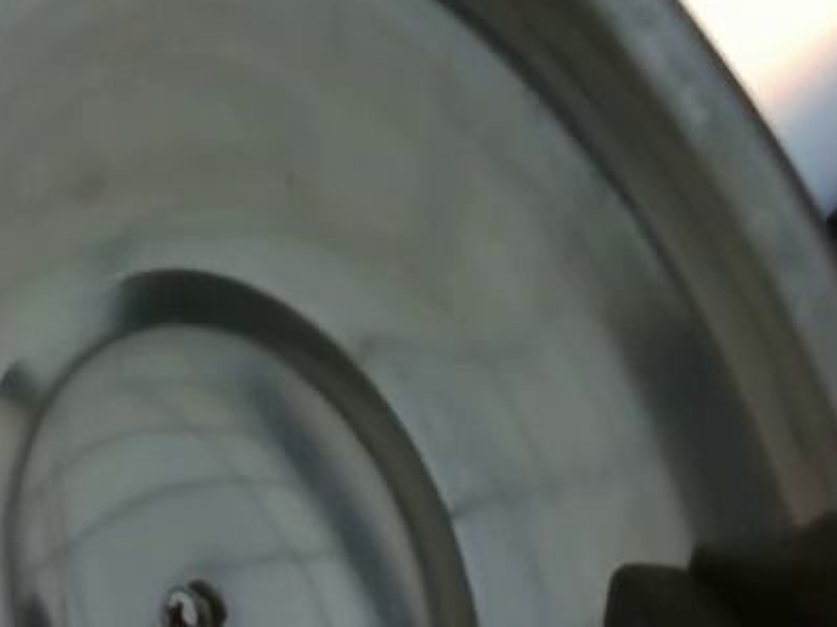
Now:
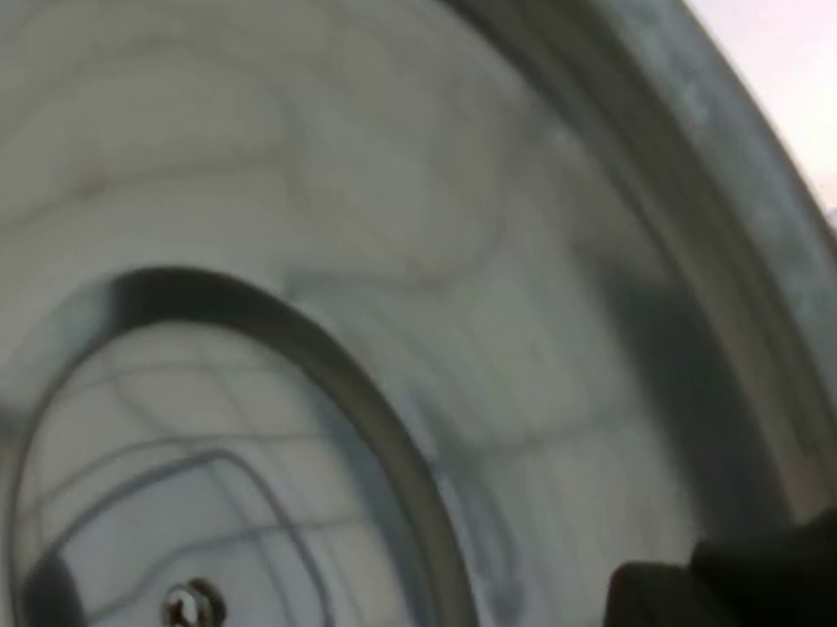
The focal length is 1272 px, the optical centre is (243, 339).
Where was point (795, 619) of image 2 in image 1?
on the gripper
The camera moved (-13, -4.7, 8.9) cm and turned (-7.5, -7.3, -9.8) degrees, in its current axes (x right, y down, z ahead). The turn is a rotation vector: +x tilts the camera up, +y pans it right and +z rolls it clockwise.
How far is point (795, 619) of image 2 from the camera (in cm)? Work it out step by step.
Same point in image 1: it moves with the camera, so can't triangulate
Depth by eye ~ 10.7 cm
